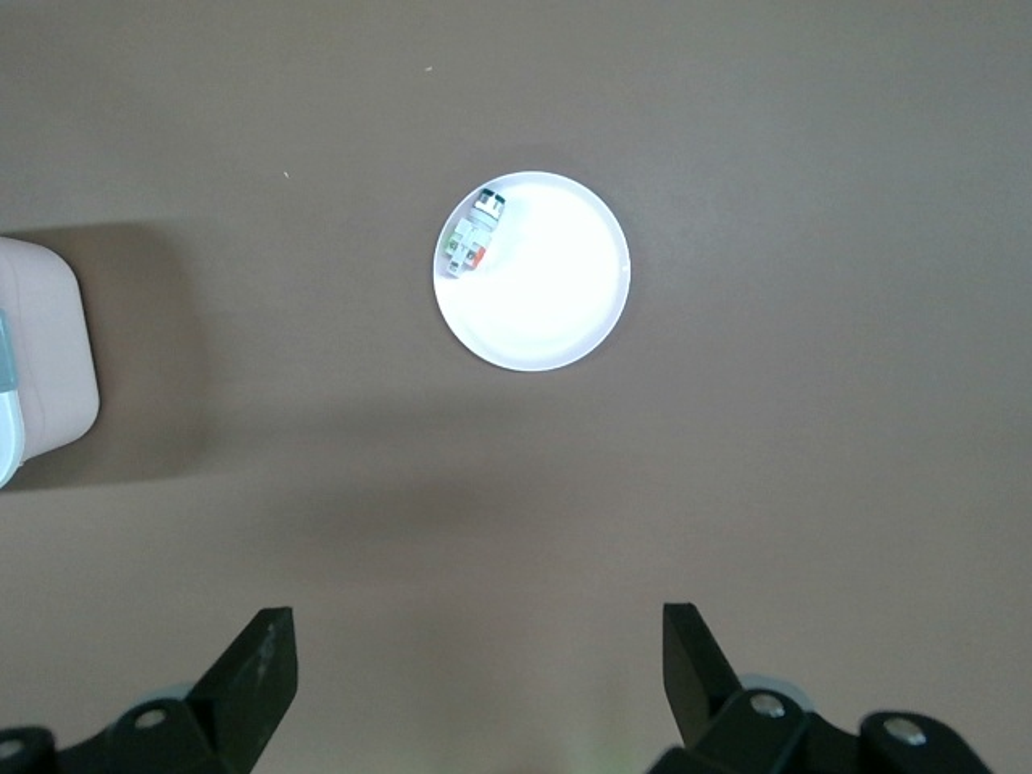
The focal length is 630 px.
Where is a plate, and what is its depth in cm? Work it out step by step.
Position in the image: (542, 299)
Edges: (532, 171), (532, 370)
Apparent size = 370 - 171 = 199 px
True size ≈ 18.5 cm
Depth = focal length × true size / apparent size = 630 × 18.5 / 199 = 58.6 cm
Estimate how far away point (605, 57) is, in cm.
57.0
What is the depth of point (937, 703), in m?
0.65
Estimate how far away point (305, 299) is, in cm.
60.8
